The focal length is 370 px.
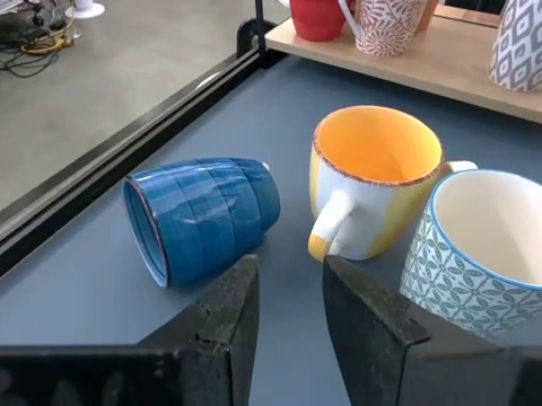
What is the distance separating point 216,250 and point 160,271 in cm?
5.8

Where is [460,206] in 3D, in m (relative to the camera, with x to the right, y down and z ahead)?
(0.120, 0.003, 0.235)

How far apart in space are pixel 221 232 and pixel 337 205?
3.10 inches

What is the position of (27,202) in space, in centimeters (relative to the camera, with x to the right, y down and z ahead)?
(-108.3, -0.2, 157.7)

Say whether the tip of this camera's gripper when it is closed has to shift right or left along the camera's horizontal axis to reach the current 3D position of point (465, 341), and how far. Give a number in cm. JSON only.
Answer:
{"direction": "right", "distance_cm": 2.6}

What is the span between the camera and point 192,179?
244mm

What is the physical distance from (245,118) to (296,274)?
0.221m

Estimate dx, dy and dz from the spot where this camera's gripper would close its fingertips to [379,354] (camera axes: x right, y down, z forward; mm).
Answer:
(14, 8, -42)

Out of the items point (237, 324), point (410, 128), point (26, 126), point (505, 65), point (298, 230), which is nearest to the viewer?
point (237, 324)

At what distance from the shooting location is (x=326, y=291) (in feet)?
0.323

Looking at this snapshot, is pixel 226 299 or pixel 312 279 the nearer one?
pixel 226 299

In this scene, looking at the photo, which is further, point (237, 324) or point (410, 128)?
point (410, 128)

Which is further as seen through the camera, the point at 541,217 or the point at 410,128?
the point at 410,128

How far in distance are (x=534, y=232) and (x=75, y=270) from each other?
0.332 meters

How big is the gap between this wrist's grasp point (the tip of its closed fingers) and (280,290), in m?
0.181

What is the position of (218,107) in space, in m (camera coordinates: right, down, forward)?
(-0.066, -0.119, 0.456)

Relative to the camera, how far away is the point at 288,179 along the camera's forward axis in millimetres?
368

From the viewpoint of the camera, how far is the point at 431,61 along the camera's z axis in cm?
45.3

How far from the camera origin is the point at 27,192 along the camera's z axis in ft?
5.311

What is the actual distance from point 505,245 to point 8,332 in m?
0.353

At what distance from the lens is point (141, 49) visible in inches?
101.61

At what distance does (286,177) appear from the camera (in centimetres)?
37.0

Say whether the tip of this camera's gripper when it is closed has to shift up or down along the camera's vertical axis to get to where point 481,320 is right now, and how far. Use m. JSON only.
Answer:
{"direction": "down", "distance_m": 0.045}

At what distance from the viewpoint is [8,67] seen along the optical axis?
7.923 feet

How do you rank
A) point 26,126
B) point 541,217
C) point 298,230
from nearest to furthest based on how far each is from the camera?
point 541,217 → point 298,230 → point 26,126

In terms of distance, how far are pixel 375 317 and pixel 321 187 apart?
187 millimetres

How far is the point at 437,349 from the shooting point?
5.6 centimetres
